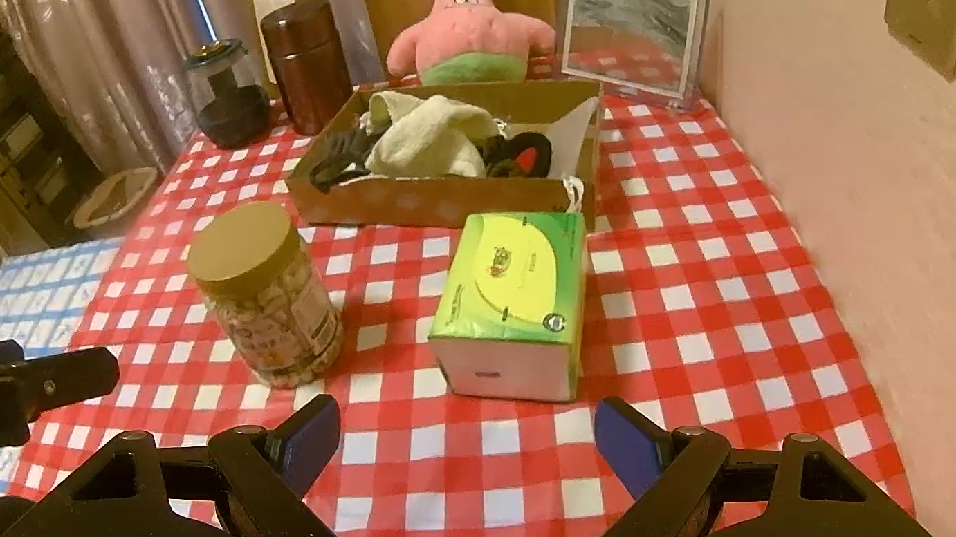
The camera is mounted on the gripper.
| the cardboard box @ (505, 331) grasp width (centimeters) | 9.9 |
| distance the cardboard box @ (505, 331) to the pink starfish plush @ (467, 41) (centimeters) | 47.5 |
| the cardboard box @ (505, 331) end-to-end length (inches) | 5.6 |
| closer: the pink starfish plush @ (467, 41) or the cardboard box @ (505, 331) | cardboard box |
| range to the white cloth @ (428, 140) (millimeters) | 512 |
